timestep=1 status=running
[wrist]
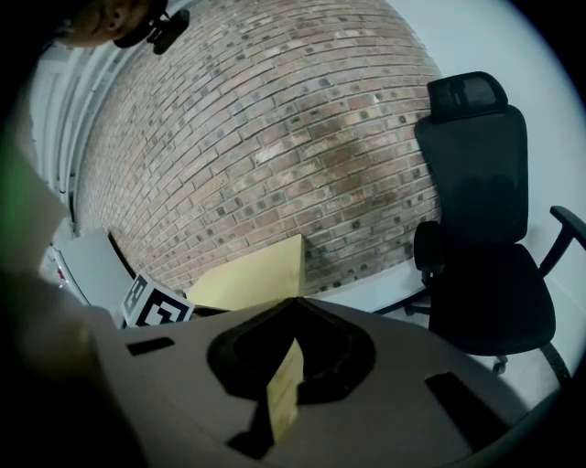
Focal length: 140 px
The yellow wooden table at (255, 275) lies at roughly 0.429 m from the camera.
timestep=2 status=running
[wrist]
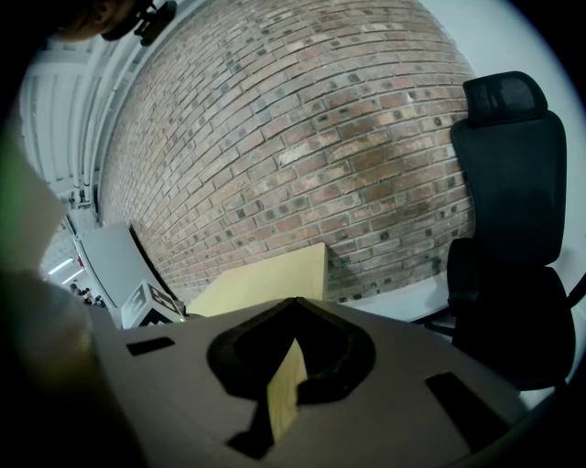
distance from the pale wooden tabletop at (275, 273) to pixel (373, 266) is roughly 0.428 m
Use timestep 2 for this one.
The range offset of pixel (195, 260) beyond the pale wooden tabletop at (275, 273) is 0.312 m.
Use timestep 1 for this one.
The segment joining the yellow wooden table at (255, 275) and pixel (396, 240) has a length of 0.660 m.
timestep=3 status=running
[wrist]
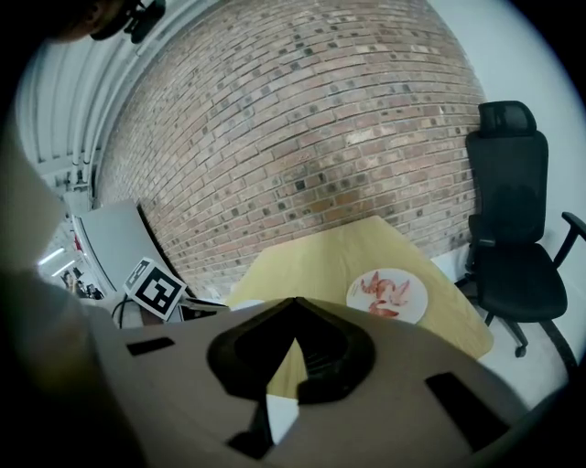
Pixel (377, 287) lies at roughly 0.253 m from the camera.
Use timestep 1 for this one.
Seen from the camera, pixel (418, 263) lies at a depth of 0.280 m.
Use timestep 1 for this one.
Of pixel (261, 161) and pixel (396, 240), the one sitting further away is pixel (396, 240).
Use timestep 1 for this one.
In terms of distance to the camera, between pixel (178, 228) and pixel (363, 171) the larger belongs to pixel (178, 228).
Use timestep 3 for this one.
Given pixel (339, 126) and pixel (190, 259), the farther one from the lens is pixel (190, 259).
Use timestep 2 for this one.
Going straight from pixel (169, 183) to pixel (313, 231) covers 0.844 m.
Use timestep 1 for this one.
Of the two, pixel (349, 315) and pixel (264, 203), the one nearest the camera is pixel (349, 315).
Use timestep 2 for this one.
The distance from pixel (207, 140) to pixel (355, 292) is 1.005 m.
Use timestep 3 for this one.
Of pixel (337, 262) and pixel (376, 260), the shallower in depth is pixel (376, 260).
